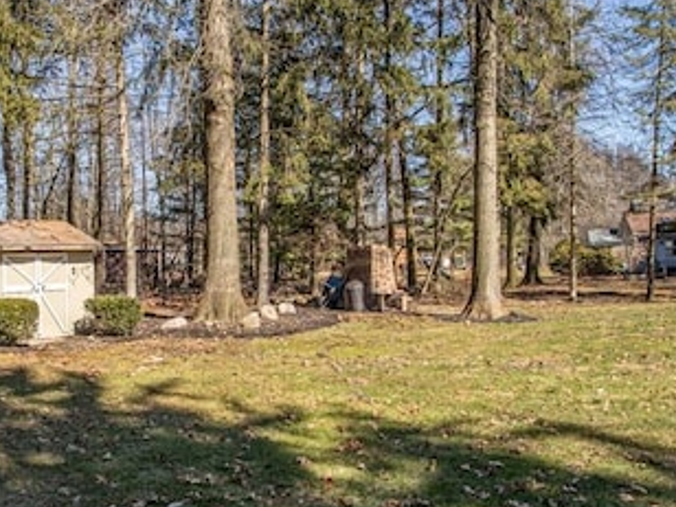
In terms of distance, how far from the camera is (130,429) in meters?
6.32

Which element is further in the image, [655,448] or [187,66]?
[187,66]

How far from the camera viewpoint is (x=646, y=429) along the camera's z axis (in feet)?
21.4

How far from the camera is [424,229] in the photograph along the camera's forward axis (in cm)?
2374

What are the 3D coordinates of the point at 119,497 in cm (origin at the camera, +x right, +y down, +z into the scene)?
(-156, 174, 462)

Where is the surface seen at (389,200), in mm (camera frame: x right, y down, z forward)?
(1463, -1618, 21424)

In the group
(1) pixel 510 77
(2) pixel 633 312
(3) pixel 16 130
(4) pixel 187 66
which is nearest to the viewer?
(4) pixel 187 66

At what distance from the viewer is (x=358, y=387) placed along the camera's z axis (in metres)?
8.12

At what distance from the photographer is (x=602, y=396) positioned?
771 cm

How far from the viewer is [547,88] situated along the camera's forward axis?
21.9 metres

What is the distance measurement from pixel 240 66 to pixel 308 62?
12.6 feet

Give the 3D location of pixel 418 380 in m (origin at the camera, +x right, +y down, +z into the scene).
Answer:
(0.92, 1.55, 8.49)

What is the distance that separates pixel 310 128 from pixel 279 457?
13.9 meters

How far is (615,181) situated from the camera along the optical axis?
112ft

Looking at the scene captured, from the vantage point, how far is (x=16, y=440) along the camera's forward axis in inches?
230

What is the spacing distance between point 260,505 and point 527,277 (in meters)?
26.9

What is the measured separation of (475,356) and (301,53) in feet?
37.8

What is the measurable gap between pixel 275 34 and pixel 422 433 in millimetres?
14458

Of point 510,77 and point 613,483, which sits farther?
point 510,77

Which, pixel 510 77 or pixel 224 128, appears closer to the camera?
pixel 224 128

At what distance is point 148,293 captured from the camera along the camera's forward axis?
23.4 meters

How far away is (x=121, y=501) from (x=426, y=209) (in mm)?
19769

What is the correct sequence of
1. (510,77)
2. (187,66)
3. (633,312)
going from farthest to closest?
1. (510,77)
2. (633,312)
3. (187,66)
